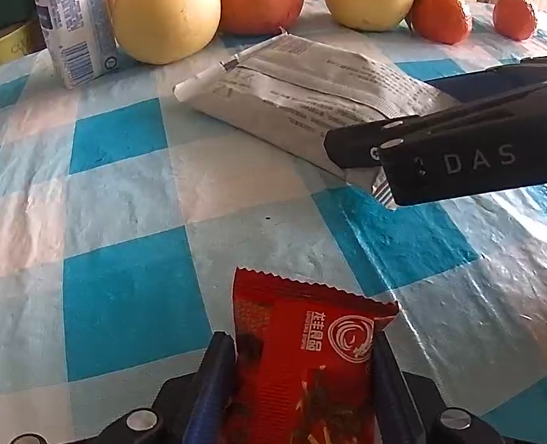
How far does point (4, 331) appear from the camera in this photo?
0.432 ft

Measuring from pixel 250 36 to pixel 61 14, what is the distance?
0.151 meters

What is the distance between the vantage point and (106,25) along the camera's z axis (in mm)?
248

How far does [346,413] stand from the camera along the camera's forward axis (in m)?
0.099

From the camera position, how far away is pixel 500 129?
0.093 meters

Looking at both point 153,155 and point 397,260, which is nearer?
point 397,260

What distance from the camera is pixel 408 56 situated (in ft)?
0.929

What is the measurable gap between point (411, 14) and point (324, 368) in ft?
1.043

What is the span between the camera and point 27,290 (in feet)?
0.476

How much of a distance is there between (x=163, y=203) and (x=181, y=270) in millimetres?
39

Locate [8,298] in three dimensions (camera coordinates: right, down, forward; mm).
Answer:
(-113, 31, 142)

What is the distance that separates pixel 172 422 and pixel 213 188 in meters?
0.120

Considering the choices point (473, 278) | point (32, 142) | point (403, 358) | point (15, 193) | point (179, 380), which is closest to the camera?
point (179, 380)

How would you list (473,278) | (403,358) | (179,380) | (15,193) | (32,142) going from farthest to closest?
(32,142) → (15,193) → (473,278) → (403,358) → (179,380)

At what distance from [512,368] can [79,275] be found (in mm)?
172

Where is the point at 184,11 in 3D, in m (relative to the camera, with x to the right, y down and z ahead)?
(-0.062, -0.141, 0.239)

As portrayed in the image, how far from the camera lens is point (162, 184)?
0.186m

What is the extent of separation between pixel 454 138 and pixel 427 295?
0.065m

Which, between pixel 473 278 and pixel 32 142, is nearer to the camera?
pixel 473 278

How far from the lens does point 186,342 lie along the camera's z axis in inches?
5.18

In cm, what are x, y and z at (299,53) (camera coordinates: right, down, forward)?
(1.4, -9.9, 22.1)

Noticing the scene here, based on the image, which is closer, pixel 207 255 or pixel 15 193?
pixel 207 255

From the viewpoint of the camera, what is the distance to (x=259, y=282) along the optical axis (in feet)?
0.410
